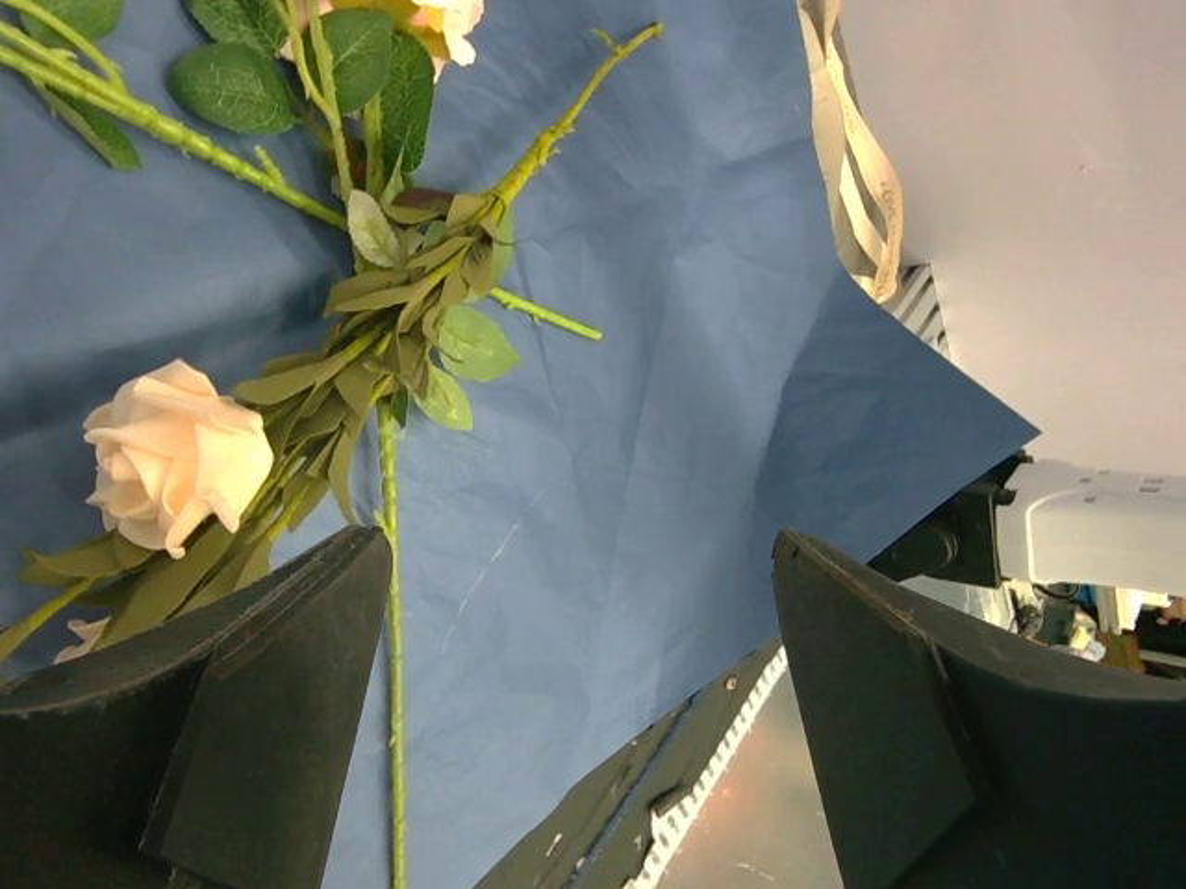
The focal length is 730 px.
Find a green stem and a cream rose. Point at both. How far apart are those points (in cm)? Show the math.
Green stem: pixel (390, 458), depth ≈ 28.9 cm
Cream rose: pixel (182, 454), depth ≈ 17.4 cm
Offset in the image plane ≈ 1.8 cm
Depth offset = 28.9 - 17.4 = 11.5 cm
Distance = sqrt(offset in the image plane^2 + depth offset^2) = sqrt(1.8^2 + 11.5^2) = 11.6 cm
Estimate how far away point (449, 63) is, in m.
0.312
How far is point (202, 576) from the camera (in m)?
0.196
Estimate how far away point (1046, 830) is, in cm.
6.4
